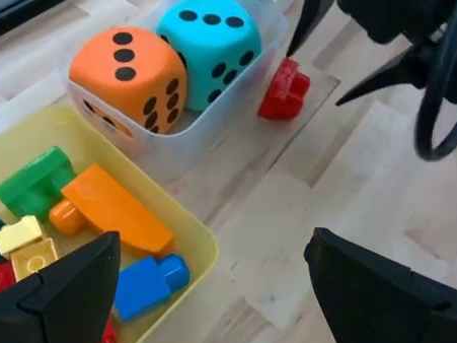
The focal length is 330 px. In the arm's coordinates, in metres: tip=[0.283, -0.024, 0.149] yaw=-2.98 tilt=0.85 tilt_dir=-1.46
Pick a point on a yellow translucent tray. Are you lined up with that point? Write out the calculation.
Yellow translucent tray: at (196, 238)
Going straight down, the gripper lands at: (185, 313)
Error right in the picture ≈ 0.007 m
Error up in the picture ≈ 0.049 m
Picture right, in the arm's axes = (cos(yaw), sin(yaw)) = (cos(-2.98), sin(-2.98)) = (-0.987, -0.161)
Picture up, in the arm's axes = (-sin(yaw), cos(yaw)) = (0.161, -0.987)
Move = error right × picture right + error up × picture up = 0.007 × (-0.987, -0.161) + 0.049 × (0.161, -0.987) = (0.001, -0.049) m
New position = tip + move = (0.283, -0.024) + (0.001, -0.049) = (0.284, -0.073) m
Length of the move = √(0.001² + (-0.049)²) = 0.049 m
Lined up (within 0.02 m)? 0.049 ≥ 0.02, so no
